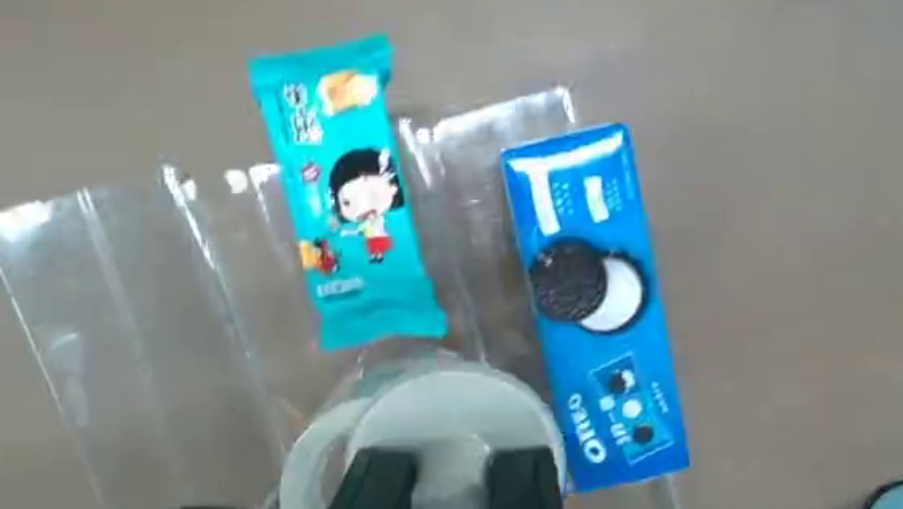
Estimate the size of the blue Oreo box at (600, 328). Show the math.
Real span ≈ 17.3 cm
Endpoints: (563, 135), (630, 481)
Apparent span = √((630 - 563)² + (481 - 135)²) = 352 px
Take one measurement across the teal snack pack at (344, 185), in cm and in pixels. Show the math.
Real span ≈ 11.9 cm
Endpoints: (317, 48), (376, 340)
Apparent span = √((376 - 317)² + (340 - 48)²) = 298 px
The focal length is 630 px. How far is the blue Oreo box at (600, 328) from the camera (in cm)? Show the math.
Depth = focal length · real span / apparent span = 630 · 17.3 / 352 = 31.0 cm
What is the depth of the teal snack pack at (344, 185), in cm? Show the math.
Depth = focal length · real span / apparent span = 630 · 11.9 / 298 = 25.2 cm
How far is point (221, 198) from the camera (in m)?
0.364
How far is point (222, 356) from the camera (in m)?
0.379
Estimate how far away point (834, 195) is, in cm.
37.9
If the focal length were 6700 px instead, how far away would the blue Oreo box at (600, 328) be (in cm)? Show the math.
Depth = focal length · real span / apparent span = 6700 · 17.3 / 352 = 329.3 cm
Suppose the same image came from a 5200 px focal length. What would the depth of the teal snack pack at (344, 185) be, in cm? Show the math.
Depth = focal length · real span / apparent span = 5200 · 11.9 / 298 = 207.7 cm
